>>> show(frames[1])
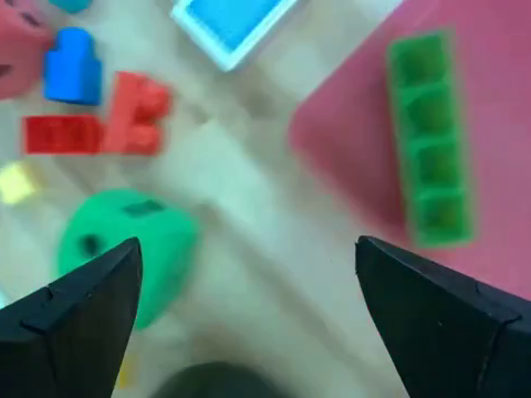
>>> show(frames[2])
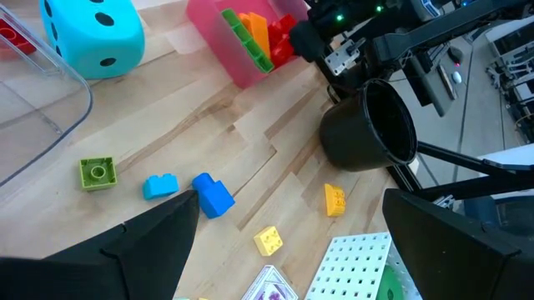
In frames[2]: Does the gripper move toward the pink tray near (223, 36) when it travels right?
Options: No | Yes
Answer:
No
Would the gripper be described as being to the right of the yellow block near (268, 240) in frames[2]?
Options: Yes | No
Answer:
Yes
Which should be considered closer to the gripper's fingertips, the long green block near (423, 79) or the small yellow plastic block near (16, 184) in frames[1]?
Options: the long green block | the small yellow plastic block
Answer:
the long green block
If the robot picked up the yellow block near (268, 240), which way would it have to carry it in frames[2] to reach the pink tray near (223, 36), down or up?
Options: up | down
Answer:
up
